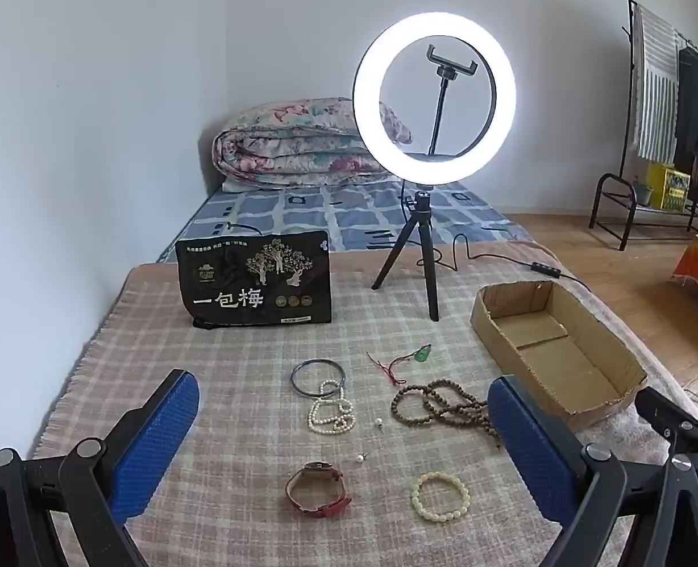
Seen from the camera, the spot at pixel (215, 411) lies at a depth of 0.394 metres.
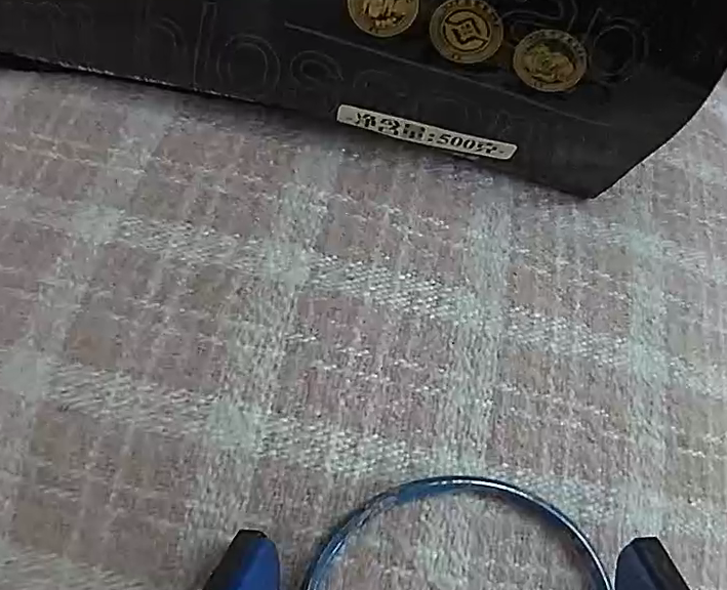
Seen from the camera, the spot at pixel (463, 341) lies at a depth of 0.148 metres.
